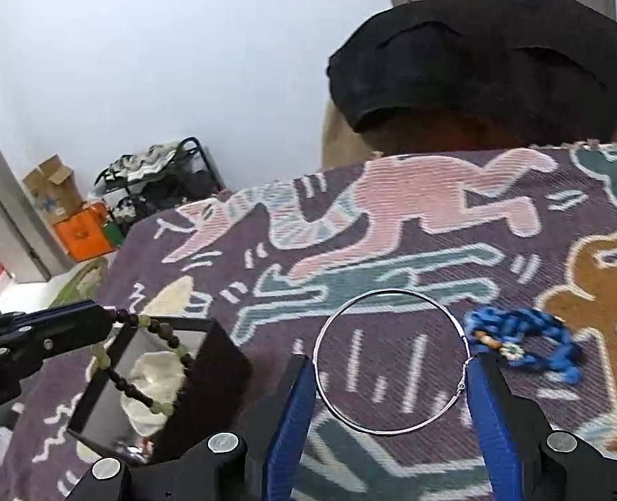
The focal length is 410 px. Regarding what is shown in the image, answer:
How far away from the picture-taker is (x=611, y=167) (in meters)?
0.321

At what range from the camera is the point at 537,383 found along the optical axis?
21.4 cm

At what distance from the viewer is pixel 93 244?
7.916 ft

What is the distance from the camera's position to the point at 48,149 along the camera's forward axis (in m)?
2.154

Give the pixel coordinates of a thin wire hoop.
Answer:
(390, 362)

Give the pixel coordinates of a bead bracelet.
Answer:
(144,362)

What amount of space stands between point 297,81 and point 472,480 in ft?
5.508

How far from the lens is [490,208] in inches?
14.09

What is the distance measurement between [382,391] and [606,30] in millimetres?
577

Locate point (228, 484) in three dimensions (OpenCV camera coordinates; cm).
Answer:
(-1.7, 4.3, 6.7)

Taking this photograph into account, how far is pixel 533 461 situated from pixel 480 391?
0.032m

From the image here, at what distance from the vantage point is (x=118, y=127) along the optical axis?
195.1cm

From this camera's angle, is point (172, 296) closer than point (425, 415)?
No

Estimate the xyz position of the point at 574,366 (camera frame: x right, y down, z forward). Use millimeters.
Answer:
(163, 74, 208)

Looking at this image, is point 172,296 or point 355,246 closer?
point 355,246

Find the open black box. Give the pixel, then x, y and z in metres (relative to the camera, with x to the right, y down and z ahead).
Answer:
(197, 369), at (-0.075, 0.076, 0.254)

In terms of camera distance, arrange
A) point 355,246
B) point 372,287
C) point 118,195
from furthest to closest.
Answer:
point 118,195 → point 355,246 → point 372,287

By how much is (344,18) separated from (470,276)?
144.8 cm

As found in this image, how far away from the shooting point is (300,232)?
17.13 inches

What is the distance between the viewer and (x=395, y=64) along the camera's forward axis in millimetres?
537
